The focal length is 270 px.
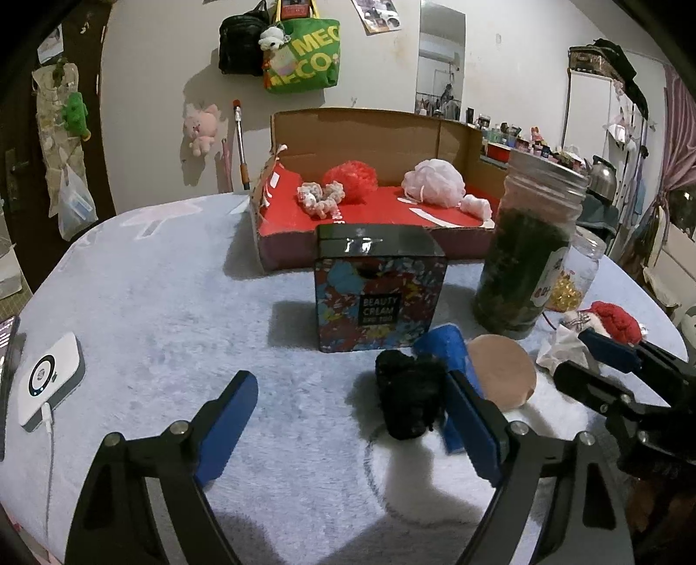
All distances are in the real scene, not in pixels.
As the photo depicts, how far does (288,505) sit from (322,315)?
0.318ft

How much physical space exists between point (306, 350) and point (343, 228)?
0.074 meters

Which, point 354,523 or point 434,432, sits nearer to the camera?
point 354,523

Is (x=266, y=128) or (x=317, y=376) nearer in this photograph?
(x=317, y=376)

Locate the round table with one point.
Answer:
[173, 282]

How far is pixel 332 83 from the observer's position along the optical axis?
87.6 cm

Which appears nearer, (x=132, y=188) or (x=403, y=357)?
(x=403, y=357)

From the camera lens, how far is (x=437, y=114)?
114.7cm

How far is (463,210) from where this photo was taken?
363 millimetres

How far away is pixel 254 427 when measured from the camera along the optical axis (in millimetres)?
117

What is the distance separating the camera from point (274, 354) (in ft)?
0.502

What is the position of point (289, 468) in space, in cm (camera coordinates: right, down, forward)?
(-2.7, 7.6, 10.2)

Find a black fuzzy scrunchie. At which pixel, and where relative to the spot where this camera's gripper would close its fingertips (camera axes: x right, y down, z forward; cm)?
[409, 400], offset (2.5, 0.6, -2.7)

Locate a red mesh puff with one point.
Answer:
[349, 177]

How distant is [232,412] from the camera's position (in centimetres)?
8.2

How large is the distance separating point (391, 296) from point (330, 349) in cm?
4.9

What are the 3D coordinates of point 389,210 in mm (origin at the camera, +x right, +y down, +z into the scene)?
(54, -119, 334)

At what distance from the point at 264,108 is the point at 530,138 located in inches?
65.81

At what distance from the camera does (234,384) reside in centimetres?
9.2

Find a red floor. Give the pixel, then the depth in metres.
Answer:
(375, 208), 0.339 metres

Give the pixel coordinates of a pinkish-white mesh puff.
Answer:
[432, 187]

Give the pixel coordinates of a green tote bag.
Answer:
(303, 61)

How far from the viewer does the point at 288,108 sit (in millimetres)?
1020
